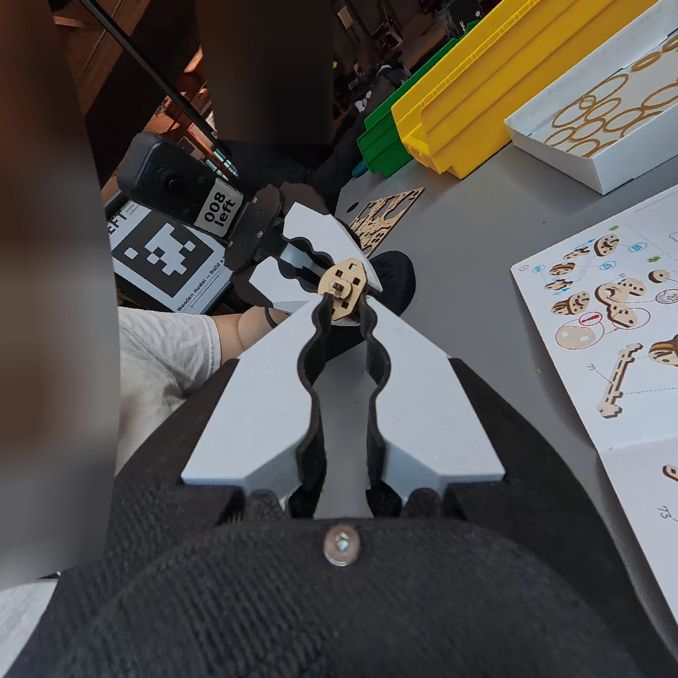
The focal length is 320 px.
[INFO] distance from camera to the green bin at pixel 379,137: 61.1 centimeters.
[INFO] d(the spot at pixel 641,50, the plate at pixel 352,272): 41.4 centimeters.
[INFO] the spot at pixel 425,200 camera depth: 44.0 centimeters.
